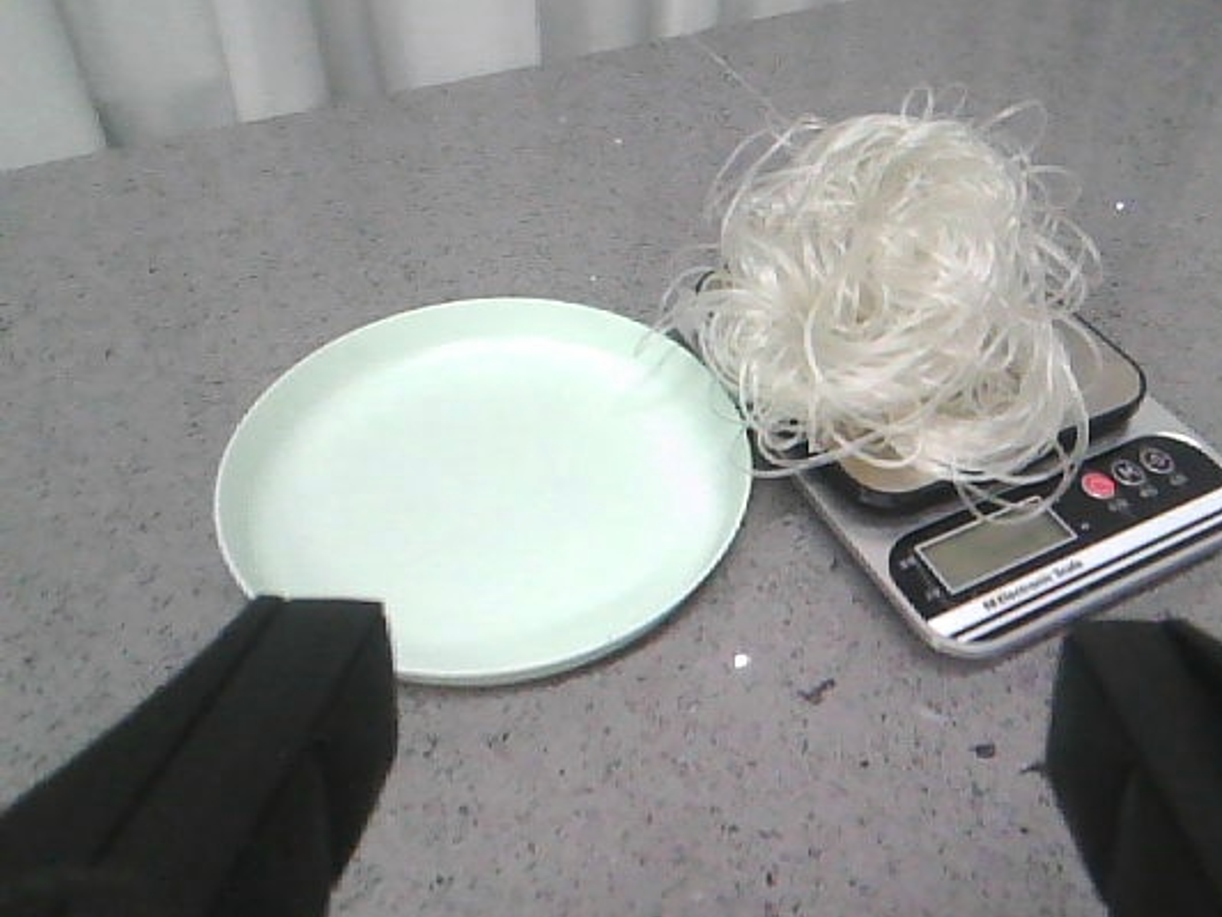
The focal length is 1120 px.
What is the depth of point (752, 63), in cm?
68.4
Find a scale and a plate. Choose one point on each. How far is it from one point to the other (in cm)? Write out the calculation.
Scale: pixel (1156, 499), depth ≈ 40.3 cm
Plate: pixel (517, 474), depth ≈ 41.7 cm
Offset across the image ≈ 23.1 cm
Depth offset = 41.7 - 40.3 = 1.4 cm
Distance = √(offset across the image² + depth offset²) = √(23.1² + 1.4²) = 23.1 cm
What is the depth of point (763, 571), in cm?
39.4
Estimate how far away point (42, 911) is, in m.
0.067
